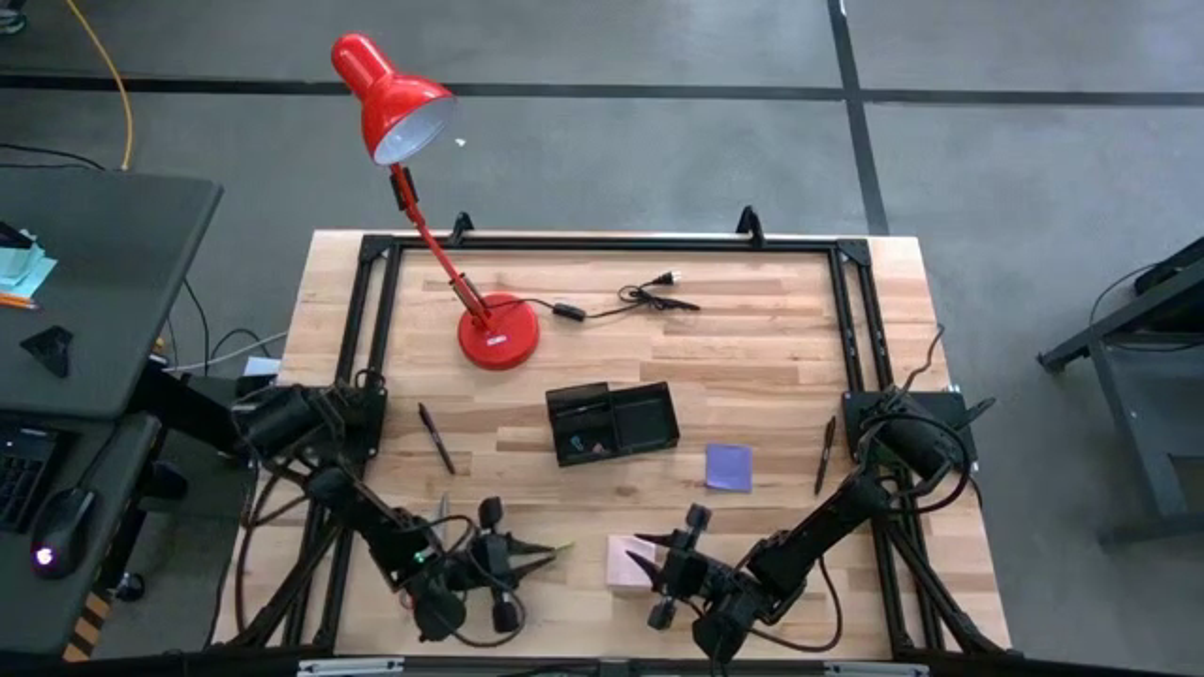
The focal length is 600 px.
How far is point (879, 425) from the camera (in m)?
0.679
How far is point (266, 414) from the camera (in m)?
0.649
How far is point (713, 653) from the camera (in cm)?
74.4
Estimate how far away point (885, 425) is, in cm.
68.4
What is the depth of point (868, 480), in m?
0.667
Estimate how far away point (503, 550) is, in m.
0.816
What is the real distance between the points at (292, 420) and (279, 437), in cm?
2.3
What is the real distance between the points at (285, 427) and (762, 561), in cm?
59.6
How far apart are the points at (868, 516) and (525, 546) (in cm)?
48.0
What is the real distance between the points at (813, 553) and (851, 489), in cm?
11.3
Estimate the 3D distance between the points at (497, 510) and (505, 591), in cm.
11.1
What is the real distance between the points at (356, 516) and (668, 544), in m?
0.423
